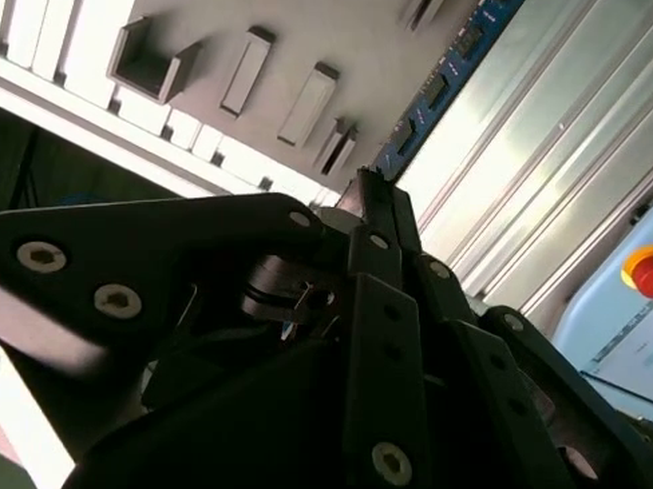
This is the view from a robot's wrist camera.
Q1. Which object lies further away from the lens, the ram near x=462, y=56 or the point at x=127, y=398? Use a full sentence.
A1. From the camera's viewpoint, the farther of the ram near x=462, y=56 and the point at x=127, y=398 is the ram near x=462, y=56.

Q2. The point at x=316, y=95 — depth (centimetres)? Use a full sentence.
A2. Measured from the camera, the point at x=316, y=95 is 34.4 cm away.

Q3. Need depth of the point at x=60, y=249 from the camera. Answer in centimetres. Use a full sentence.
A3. Relative to the camera, the point at x=60, y=249 sits at a depth of 7.9 cm.

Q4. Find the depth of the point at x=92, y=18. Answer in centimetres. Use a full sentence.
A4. In camera coordinates, the point at x=92, y=18 has a depth of 34.3 cm.

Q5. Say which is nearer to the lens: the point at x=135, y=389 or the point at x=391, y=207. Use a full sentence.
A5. Of the point at x=135, y=389 and the point at x=391, y=207, the one in front from the camera's view is the point at x=135, y=389.

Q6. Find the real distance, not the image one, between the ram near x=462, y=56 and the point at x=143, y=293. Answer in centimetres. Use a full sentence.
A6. The distance separating the ram near x=462, y=56 and the point at x=143, y=293 is roughly 13.0 cm.

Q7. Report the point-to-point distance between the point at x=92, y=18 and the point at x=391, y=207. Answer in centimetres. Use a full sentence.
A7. distance from the point at x=92, y=18 to the point at x=391, y=207 is roughly 28.9 cm

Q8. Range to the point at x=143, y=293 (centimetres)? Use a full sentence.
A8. From the viewpoint of this photo, the point at x=143, y=293 is 7.9 cm away.

